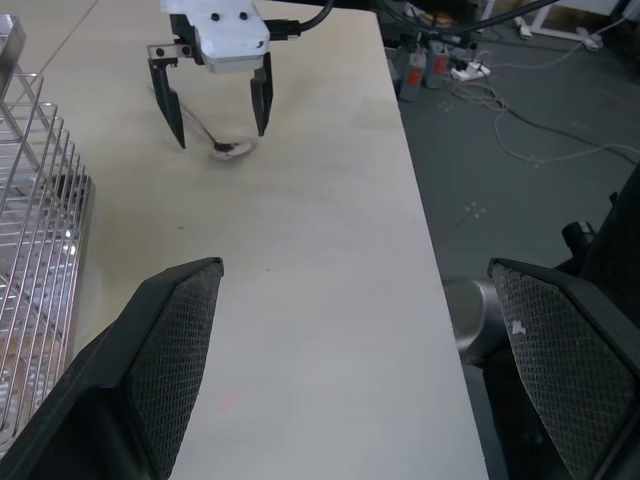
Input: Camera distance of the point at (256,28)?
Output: 270 millimeters
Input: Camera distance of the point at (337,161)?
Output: 385 millimeters
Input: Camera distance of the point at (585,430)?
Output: 67 millimeters
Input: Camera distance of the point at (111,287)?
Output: 275 millimeters
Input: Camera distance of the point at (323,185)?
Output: 363 millimeters
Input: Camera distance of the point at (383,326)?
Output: 281 millimeters
